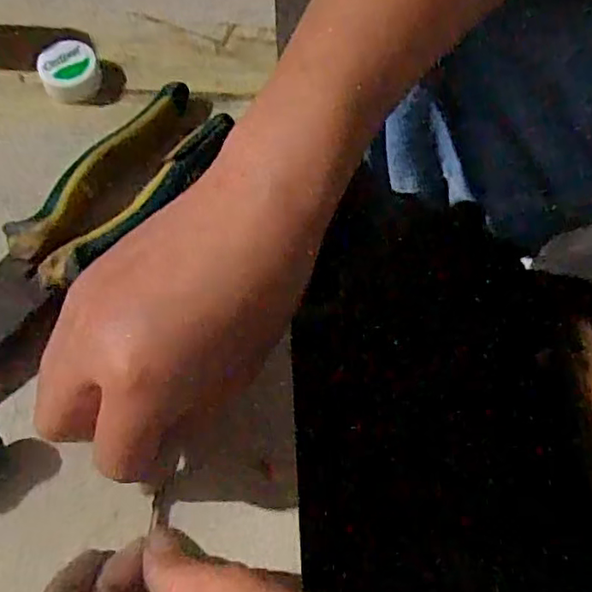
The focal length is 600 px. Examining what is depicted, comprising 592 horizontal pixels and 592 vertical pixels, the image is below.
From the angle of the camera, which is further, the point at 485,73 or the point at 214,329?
the point at 485,73

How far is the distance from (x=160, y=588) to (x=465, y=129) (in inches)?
11.47

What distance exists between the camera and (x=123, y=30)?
0.358 metres

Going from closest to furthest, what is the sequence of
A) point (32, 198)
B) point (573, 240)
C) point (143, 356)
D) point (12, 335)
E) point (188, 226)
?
point (143, 356), point (188, 226), point (12, 335), point (32, 198), point (573, 240)

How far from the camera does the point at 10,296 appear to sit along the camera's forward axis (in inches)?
10.91

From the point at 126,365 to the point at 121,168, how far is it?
0.152 m

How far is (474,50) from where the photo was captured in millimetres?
323

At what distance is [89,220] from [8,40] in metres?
0.142

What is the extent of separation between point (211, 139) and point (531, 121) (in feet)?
0.615

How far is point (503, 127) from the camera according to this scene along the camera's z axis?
0.358 m

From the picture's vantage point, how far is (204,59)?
1.169 ft

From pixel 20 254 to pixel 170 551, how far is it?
0.494 feet

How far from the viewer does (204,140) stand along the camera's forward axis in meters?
0.316

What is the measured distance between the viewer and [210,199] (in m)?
0.220

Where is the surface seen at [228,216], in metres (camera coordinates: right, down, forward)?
(-0.024, -0.028, 0.214)

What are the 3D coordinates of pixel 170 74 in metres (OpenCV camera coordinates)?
(-0.074, -0.130, 0.355)

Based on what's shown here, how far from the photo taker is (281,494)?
27.1 centimetres

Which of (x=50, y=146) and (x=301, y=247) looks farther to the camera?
(x=50, y=146)

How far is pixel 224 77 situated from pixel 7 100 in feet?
0.399

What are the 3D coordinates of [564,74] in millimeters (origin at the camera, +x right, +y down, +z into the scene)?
(147, -122, 330)

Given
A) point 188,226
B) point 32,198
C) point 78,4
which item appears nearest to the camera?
point 188,226

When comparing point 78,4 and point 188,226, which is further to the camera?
point 78,4

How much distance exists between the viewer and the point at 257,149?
8.78 inches
